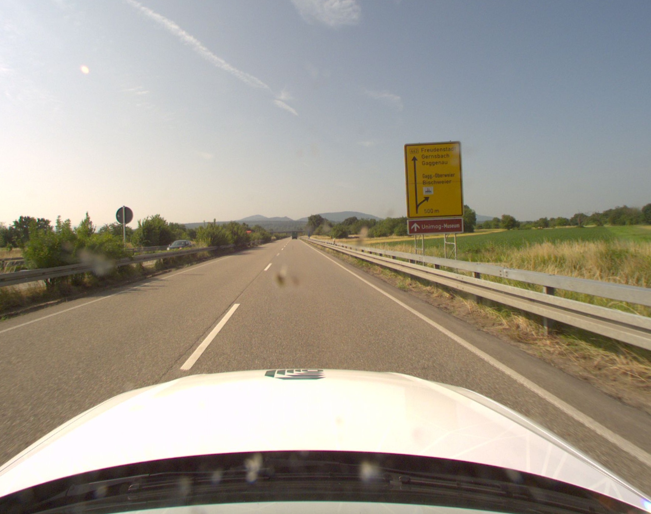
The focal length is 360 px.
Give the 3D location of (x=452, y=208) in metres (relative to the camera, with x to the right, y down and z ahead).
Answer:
(5.34, -2.09, 15.76)

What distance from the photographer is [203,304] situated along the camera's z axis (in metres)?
8.02

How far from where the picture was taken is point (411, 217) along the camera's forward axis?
51.5ft

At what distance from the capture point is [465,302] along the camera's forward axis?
8.07m

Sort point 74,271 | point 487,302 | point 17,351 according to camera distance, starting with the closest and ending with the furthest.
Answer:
point 17,351
point 487,302
point 74,271

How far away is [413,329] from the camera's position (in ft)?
19.7

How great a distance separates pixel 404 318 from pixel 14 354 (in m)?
6.06

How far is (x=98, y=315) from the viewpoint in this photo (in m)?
6.74

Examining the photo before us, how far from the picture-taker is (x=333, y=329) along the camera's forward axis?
5.95m

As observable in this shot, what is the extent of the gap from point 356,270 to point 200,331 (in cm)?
1095

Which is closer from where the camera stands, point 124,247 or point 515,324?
point 515,324

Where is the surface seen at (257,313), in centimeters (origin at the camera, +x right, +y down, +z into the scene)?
(-139, 110, 716)

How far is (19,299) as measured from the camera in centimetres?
829

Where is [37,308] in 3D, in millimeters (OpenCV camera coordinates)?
(-6847, 1222, 7910)

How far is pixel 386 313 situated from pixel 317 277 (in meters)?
6.37

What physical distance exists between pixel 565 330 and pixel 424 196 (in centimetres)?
1090

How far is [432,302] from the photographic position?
8.73 m

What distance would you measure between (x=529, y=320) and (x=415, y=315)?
1.86 m

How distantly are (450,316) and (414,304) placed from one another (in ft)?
3.86

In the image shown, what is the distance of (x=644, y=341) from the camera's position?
3787 millimetres

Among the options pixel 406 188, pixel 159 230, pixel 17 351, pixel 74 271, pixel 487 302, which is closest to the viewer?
pixel 17 351

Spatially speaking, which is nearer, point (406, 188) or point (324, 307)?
point (324, 307)

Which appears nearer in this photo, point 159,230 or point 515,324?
point 515,324
